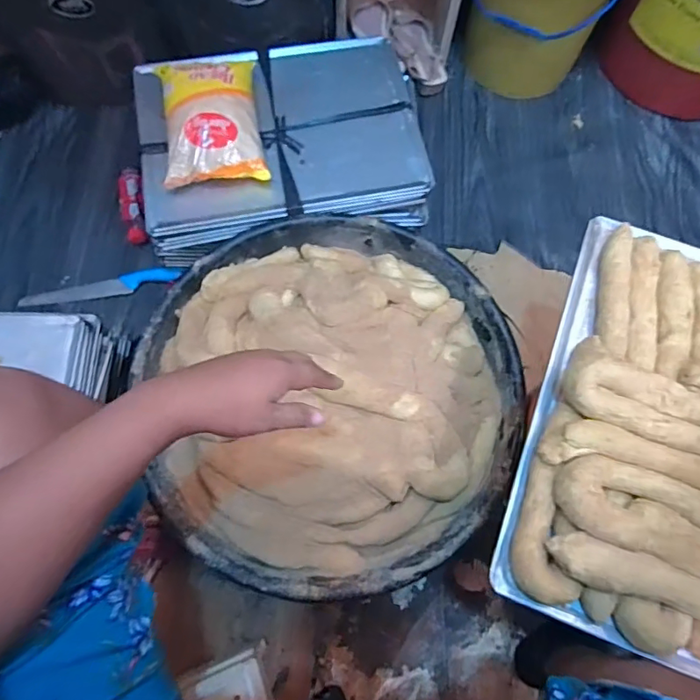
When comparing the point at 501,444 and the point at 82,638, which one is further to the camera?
the point at 501,444

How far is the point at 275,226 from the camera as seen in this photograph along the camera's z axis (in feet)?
2.58

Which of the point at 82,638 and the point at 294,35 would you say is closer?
the point at 82,638

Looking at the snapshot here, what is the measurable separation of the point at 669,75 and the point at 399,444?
96.0 centimetres

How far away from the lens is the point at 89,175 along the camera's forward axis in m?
0.99

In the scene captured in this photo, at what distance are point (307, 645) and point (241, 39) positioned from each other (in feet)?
3.35

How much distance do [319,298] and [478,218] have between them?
437mm

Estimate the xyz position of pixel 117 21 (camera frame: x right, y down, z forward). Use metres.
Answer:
(-0.388, -0.553, 0.831)

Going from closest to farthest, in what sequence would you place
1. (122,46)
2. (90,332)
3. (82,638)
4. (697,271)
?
1. (82,638)
2. (697,271)
3. (90,332)
4. (122,46)

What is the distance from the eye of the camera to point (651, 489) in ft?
1.55

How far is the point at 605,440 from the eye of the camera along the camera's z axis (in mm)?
483

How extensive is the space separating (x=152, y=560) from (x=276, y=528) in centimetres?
26.2

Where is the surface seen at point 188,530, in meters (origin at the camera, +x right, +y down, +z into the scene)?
(-0.209, 0.234, 0.668)

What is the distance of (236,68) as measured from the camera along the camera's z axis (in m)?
0.80

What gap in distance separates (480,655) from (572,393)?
49.0cm

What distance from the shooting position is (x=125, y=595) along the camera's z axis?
436 millimetres

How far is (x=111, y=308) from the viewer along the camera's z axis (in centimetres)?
91.6

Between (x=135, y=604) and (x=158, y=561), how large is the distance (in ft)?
1.31

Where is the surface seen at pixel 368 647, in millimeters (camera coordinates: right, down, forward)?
(31, 447, 765)

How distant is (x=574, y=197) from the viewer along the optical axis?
3.299 ft

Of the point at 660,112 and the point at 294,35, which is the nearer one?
the point at 294,35

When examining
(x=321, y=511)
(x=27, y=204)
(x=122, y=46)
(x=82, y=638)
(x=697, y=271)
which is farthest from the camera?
(x=27, y=204)

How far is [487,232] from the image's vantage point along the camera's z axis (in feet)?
3.18
